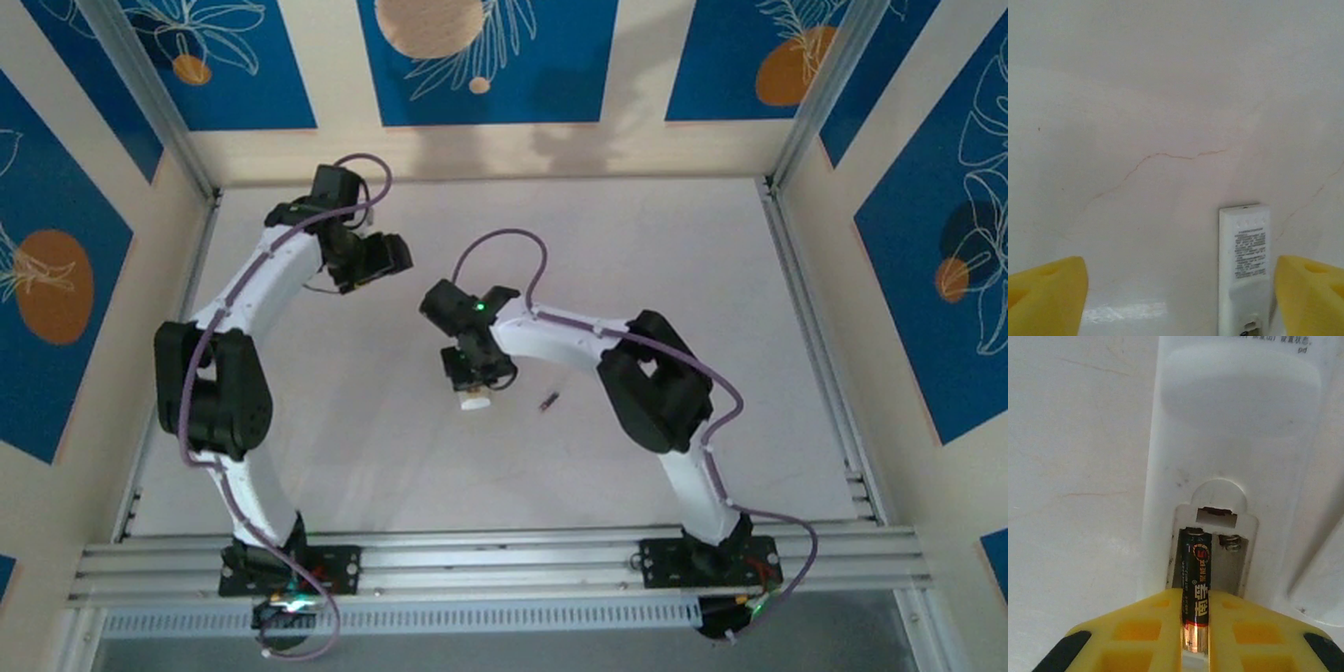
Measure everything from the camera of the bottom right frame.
> What's the distance from my viewpoint to the spot at (1130, 548)?
A: 11.3 cm
B: 5.9 cm
A: 11.3 cm
> How far off is the coil spring located at (1230, 543) from whoever took this picture?
A: 8.6 cm
B: 5.7 cm
C: 3.8 cm
D: 12.9 cm
A: 8.6 cm
> From this vantage point, how far off is the battery located at (1196, 581)?
A: 3.8 cm
B: 18.5 cm
C: 8.4 cm
C: 8.4 cm
> i need the depth for the spot at (1253, 540)
A: 4.9 cm
B: 8.2 cm
C: 1.7 cm
D: 2.9 cm
B: 8.2 cm
> The spot at (1323, 353) is how far from the camera?
A: 3.6 cm
B: 6.9 cm
C: 1.8 cm
B: 6.9 cm
> From the camera, how far is the spot at (1322, 490)?
A: 9.2 cm
B: 14.1 cm
A: 9.2 cm
> Say how much deeper the spot at (1078, 487) sits than the spot at (1184, 623).
A: 4.2 cm
B: 2.2 cm
B: 2.2 cm
> What's the spatial distance between the battery located at (1196, 581) and the coil spring located at (1230, 543), in cm?
1.6 cm.
